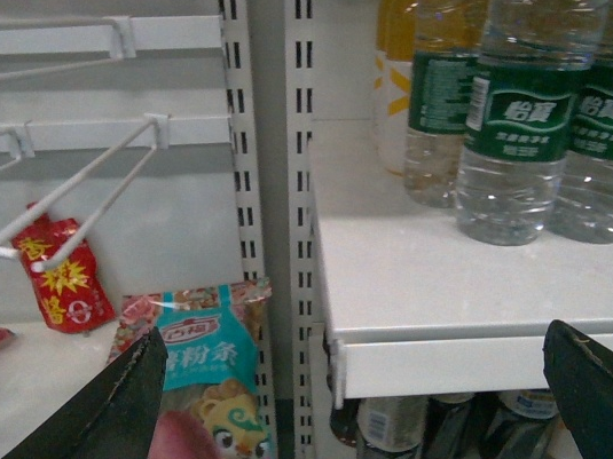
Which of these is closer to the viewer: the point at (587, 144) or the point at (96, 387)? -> point at (96, 387)
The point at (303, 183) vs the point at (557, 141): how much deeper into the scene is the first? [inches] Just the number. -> 11.8
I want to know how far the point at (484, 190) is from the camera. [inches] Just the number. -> 12.1
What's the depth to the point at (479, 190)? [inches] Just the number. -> 12.2
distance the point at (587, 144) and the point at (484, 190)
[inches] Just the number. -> 2.7
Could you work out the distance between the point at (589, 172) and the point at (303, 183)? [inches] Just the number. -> 13.4
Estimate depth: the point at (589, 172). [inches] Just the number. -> 11.8
